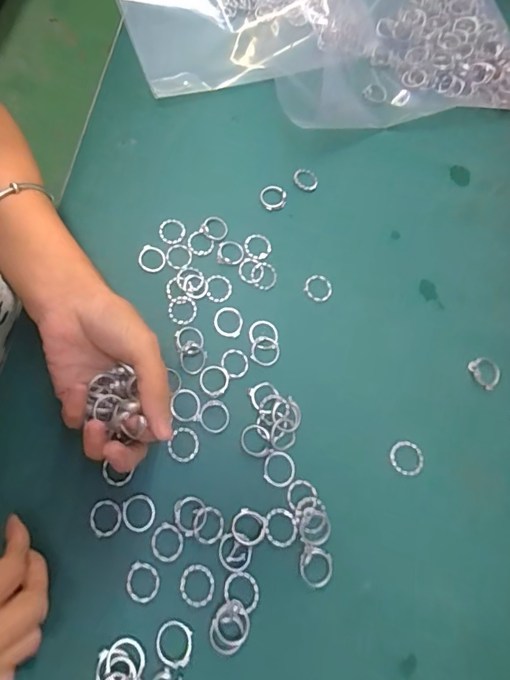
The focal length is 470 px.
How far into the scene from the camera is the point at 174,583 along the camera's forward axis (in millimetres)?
348

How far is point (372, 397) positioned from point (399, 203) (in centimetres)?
16.9

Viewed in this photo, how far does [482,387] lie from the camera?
0.41 m

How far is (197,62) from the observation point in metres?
0.41

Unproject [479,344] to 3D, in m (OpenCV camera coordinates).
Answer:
(0.171, -0.006, 0.420)

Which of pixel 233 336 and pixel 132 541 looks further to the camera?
pixel 233 336

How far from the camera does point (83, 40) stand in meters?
1.20

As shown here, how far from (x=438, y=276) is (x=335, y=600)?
249 mm

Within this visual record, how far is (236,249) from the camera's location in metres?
0.39

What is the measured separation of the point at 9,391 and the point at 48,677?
0.17m

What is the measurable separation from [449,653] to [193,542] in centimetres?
17.2

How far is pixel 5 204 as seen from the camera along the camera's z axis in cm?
29.3

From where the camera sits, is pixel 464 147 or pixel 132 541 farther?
pixel 464 147

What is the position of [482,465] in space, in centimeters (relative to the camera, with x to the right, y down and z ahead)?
(15.6, 7.9, 40.6)

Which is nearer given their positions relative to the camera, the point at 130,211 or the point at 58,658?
the point at 58,658

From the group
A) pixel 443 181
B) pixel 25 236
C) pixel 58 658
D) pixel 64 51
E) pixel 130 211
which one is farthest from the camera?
pixel 64 51

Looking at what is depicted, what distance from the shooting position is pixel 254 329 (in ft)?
1.26

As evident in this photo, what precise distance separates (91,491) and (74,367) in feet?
0.31

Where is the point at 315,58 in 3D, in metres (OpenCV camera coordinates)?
(0.061, -0.280, 0.431)

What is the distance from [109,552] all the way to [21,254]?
205 mm

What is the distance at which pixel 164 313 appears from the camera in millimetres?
370

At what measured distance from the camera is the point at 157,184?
39.0 cm

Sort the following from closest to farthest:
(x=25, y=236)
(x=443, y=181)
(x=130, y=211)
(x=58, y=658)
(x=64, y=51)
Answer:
(x=25, y=236) → (x=58, y=658) → (x=130, y=211) → (x=443, y=181) → (x=64, y=51)
